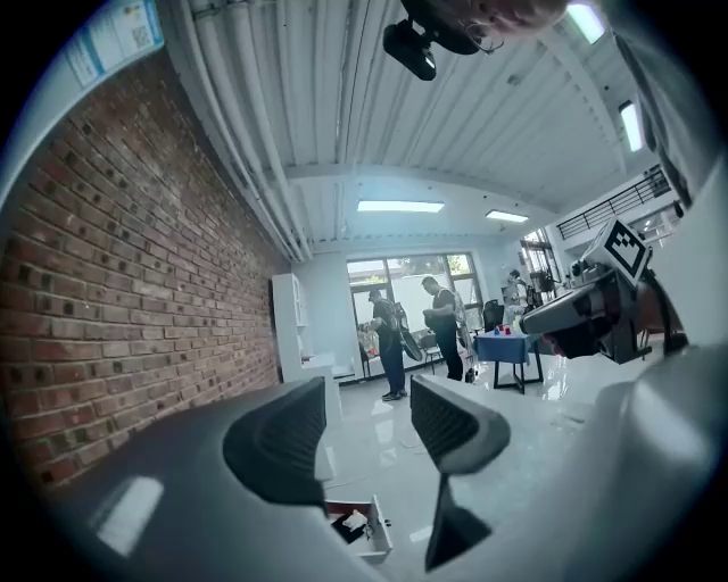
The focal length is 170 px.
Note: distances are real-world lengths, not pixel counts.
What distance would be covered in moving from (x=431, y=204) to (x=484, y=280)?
3.131m

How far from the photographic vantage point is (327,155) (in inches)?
58.06

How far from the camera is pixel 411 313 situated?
373.3 centimetres

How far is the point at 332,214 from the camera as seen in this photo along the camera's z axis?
8.291ft

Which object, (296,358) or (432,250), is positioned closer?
(296,358)

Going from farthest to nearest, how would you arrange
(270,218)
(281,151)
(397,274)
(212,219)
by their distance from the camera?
(397,274), (270,218), (281,151), (212,219)

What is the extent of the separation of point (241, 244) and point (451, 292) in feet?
7.942

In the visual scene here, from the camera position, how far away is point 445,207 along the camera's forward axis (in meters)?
2.683

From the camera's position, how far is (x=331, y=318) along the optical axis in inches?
123.05

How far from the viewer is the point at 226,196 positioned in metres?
1.037

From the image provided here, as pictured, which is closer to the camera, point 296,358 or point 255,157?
point 255,157

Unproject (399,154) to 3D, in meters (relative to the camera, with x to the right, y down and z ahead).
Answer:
(0.378, -1.517, 1.554)

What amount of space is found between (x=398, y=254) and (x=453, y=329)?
222.0 centimetres

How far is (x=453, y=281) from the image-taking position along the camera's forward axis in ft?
13.340

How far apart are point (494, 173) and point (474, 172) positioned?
0.337 m

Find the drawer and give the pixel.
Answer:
[364,540]

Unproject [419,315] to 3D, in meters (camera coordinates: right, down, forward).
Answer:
(1.221, 0.508, 3.769)

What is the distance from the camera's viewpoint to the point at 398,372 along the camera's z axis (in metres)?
2.156
